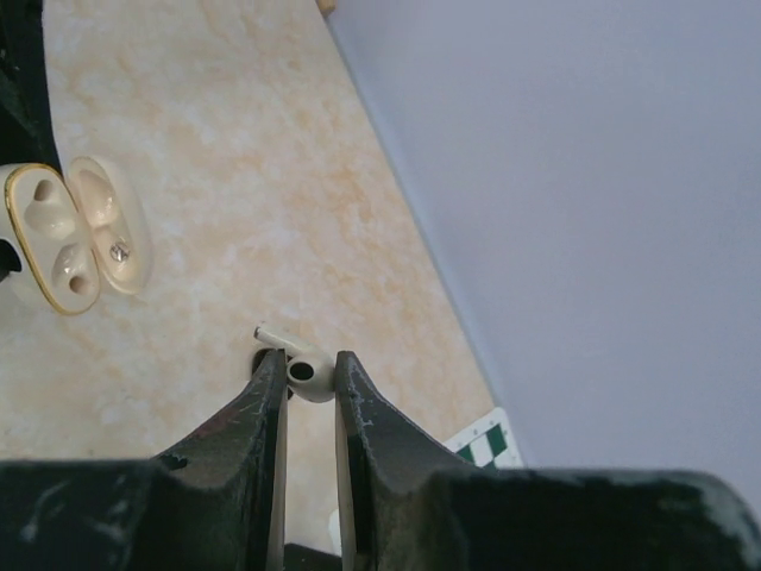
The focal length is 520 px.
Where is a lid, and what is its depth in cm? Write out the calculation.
Position in the image: (106, 199)
Edges: (88, 156), (140, 290)
Apparent size = √((140 - 88)² + (290 - 156)²) = 144 px
Physical size ≈ 5.0 cm
Depth = focal length × physical size / apparent size = 520 × 5.0 / 144 = 18.1 cm
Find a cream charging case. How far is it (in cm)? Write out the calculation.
Position in the image: (70, 223)
Edges: (53, 169), (90, 307)
Apparent size = √((90 - 53)² + (307 - 169)²) = 143 px
Physical size ≈ 4.9 cm
Depth = focal length × physical size / apparent size = 520 × 4.9 / 143 = 17.8 cm
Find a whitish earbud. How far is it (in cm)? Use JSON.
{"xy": [312, 365], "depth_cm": 14.1}
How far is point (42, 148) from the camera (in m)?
0.177
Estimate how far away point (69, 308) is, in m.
0.180
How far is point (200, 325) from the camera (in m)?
0.484
